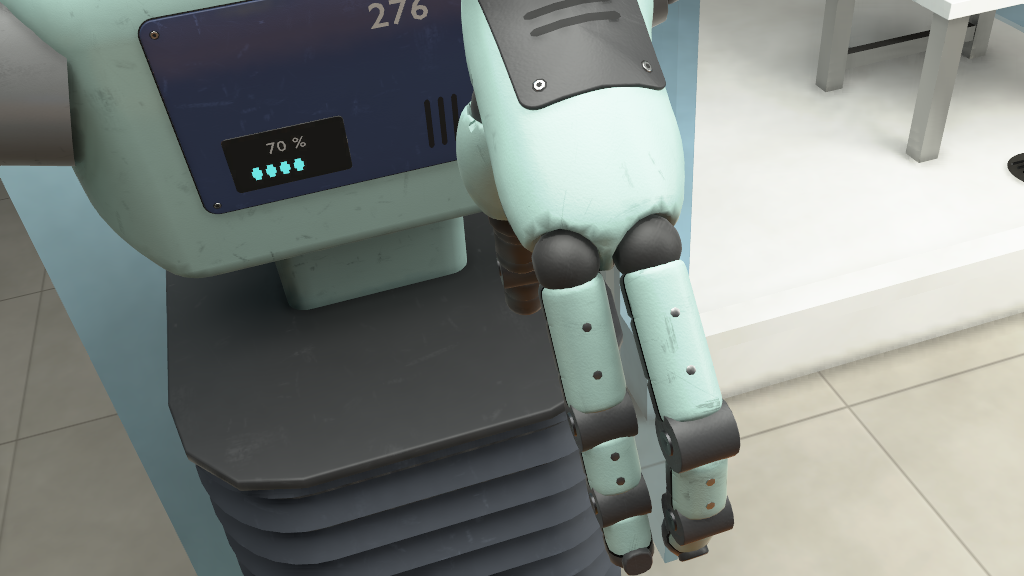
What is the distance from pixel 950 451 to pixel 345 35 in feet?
4.783

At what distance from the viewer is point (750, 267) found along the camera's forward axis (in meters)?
1.840

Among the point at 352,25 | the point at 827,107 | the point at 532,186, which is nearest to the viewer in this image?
the point at 532,186

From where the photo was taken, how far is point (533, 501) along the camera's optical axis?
26.58 inches

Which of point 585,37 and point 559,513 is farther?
point 559,513

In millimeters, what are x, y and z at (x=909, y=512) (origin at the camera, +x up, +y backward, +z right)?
(-364, -1516, 644)

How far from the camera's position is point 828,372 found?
1778 millimetres

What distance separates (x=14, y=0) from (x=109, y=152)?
0.090 m

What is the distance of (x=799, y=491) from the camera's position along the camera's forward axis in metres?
1.567

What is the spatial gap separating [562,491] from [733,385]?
1119 mm

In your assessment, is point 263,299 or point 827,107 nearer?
point 263,299

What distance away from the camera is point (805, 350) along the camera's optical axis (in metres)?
1.736

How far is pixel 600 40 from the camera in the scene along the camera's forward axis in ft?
0.668

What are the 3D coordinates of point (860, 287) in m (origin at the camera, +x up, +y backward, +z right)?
(0.001, -1.703, 0.635)

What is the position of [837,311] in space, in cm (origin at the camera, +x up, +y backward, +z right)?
(-4.3, -169.8, 59.1)

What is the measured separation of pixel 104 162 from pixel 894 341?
1614mm

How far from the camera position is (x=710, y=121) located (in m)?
2.305

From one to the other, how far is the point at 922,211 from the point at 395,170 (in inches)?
65.11

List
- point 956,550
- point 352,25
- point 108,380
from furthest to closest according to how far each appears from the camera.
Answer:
point 956,550 → point 108,380 → point 352,25

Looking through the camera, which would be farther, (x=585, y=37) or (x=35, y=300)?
(x=35, y=300)

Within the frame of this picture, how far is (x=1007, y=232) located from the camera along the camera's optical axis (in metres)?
1.793

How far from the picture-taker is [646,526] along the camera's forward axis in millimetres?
219

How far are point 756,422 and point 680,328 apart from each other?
61.97 inches
